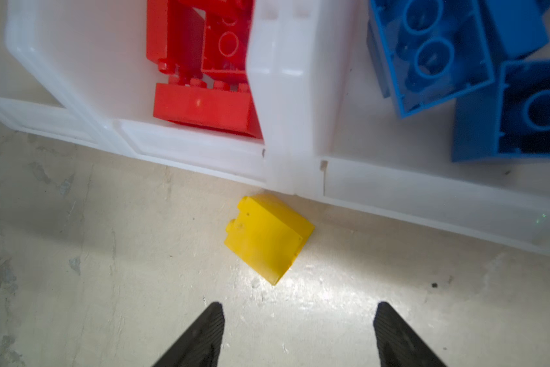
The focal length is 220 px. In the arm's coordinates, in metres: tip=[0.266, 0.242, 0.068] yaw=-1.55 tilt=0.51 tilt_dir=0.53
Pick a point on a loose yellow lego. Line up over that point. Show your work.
Loose yellow lego: pixel (267, 237)
Going straight down, the gripper lands at: (322, 272)
Offset right in the picture ~ -0.024 m
Offset up in the picture ~ 0.027 m
Picture right, in the arm's axes = (cos(yaw), sin(yaw)) = (cos(-1.55), sin(-1.55)) = (0.021, -1.000)
Picture up, in the arm's axes = (-sin(yaw), cos(yaw)) = (1.000, 0.021)
Move = offset right * picture right + offset up * picture up = -0.024 * (0.021, -1.000) + 0.027 * (1.000, 0.021) = (0.026, 0.025) m
Goal = tip + move = (0.266, 0.242) + (0.026, 0.025) = (0.292, 0.267) m
Length of the move = sqrt(0.026**2 + 0.025**2) = 0.036 m
Lined up before the move (within 0.02 m)? 0.036 >= 0.02, so no
